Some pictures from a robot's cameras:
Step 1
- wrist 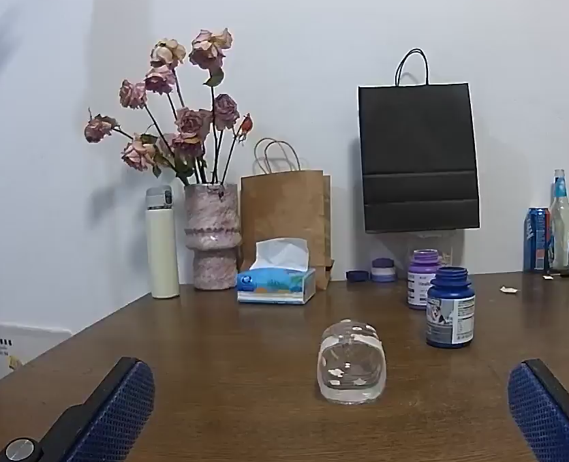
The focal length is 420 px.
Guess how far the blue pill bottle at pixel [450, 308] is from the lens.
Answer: 484 mm.
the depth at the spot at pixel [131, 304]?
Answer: 807 mm.
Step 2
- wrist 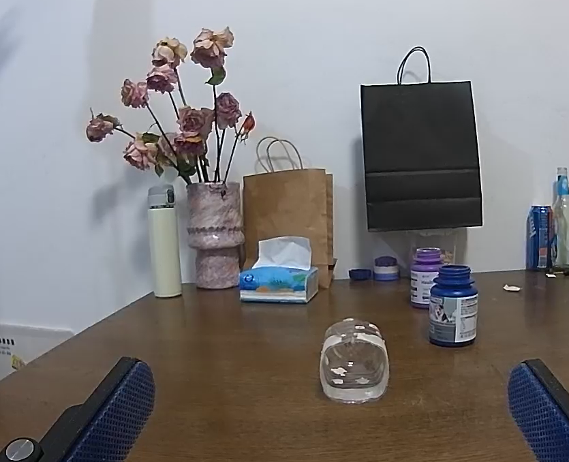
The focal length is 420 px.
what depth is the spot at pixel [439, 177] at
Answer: 851 mm.
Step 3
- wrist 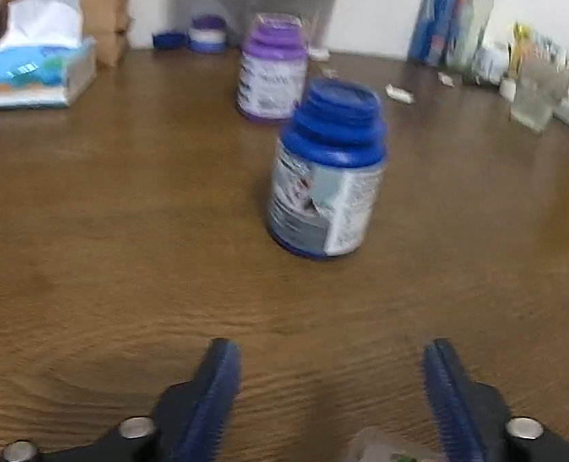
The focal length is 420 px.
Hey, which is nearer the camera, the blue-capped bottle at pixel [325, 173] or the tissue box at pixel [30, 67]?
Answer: The blue-capped bottle.
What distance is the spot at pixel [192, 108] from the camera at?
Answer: 421 mm.
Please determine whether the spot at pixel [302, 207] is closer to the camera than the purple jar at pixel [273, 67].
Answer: Yes.
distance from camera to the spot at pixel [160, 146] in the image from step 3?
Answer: 350 mm.
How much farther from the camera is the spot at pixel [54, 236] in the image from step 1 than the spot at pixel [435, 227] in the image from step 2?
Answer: 240 mm.
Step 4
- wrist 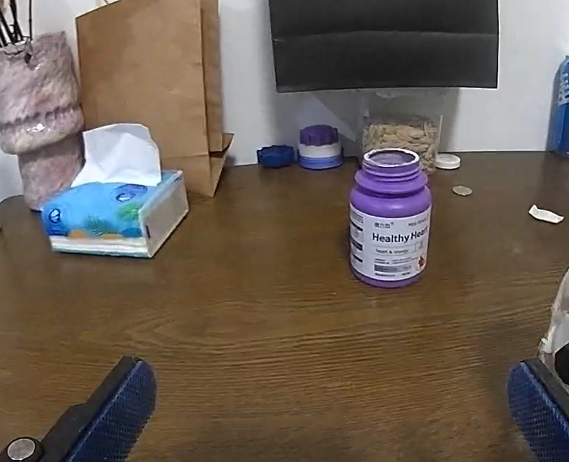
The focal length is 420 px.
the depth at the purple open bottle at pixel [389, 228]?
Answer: 299 mm.
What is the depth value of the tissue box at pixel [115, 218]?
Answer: 379 mm.
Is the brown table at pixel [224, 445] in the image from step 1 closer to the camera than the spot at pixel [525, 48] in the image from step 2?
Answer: Yes.
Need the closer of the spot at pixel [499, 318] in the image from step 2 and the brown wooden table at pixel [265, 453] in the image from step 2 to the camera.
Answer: The brown wooden table at pixel [265, 453] in the image from step 2.
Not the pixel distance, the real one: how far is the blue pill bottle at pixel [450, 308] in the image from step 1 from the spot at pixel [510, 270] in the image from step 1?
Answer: 630 mm.
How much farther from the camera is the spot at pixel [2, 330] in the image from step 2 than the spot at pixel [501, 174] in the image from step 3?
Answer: 750 mm.
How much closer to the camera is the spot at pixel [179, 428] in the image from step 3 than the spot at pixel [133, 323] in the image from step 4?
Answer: 235 mm.
